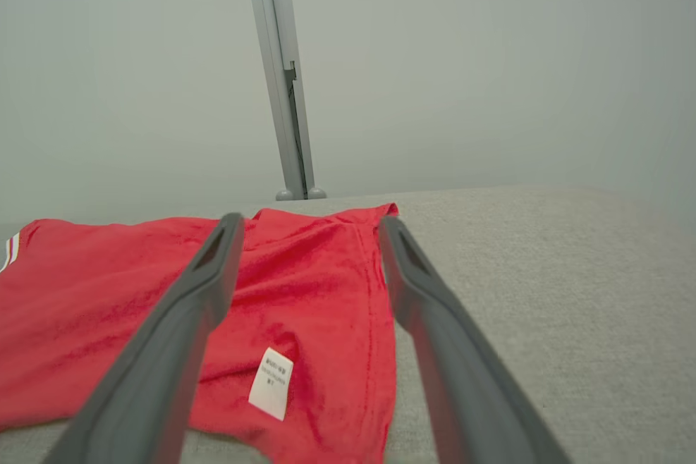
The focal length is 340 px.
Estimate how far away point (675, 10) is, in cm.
51.3
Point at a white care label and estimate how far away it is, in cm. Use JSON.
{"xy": [269, 392], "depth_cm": 19.1}
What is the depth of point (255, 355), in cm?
21.7
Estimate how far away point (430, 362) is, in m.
0.071
